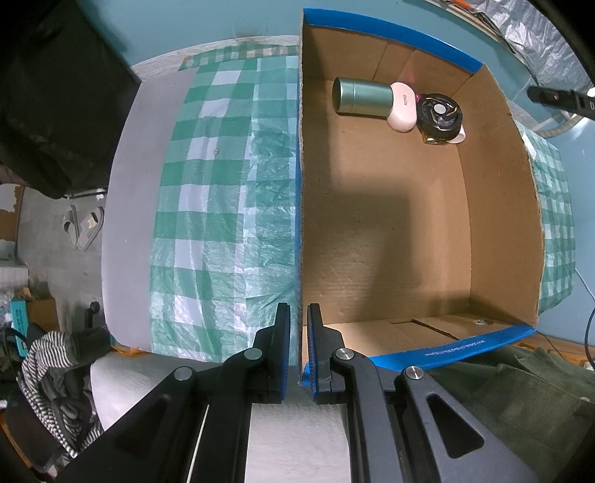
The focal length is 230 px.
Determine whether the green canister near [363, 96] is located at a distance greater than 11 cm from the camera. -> yes
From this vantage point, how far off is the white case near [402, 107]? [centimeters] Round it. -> 21
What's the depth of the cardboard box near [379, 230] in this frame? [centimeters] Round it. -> 23
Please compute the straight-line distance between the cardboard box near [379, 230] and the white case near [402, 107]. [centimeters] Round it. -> 15
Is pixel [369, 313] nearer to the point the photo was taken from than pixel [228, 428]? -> no
